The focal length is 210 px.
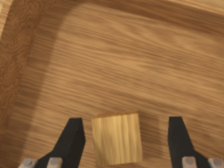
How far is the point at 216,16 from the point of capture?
14.5 centimetres

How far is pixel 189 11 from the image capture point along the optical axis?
0.149 m

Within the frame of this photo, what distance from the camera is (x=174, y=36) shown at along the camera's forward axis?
0.186 metres

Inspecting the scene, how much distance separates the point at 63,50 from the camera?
7.71 inches

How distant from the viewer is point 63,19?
0.197 metres

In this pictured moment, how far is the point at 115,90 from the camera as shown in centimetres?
19.0

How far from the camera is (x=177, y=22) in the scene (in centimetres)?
17.8

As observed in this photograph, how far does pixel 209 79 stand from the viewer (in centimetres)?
18.2
